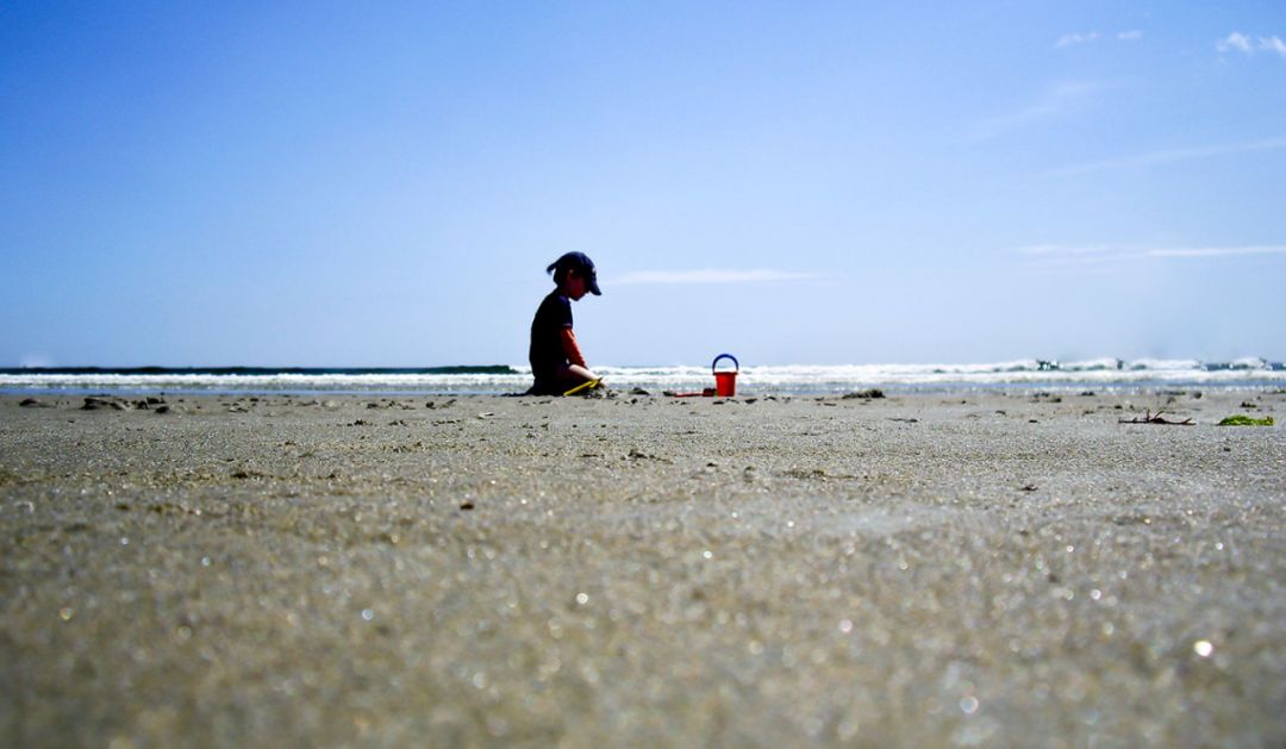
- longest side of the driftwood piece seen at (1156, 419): 264 mm
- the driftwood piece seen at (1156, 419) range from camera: 3952 mm
